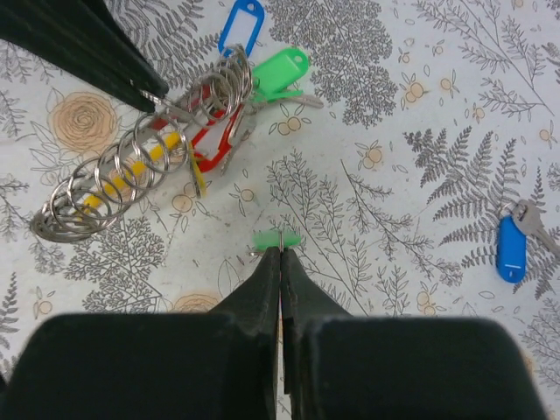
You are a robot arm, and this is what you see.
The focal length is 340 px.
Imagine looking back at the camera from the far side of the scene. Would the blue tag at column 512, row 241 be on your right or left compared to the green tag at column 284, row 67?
left

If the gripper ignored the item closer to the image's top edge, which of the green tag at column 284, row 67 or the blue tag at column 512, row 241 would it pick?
the blue tag

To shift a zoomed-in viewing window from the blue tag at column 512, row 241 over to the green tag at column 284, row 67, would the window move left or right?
left

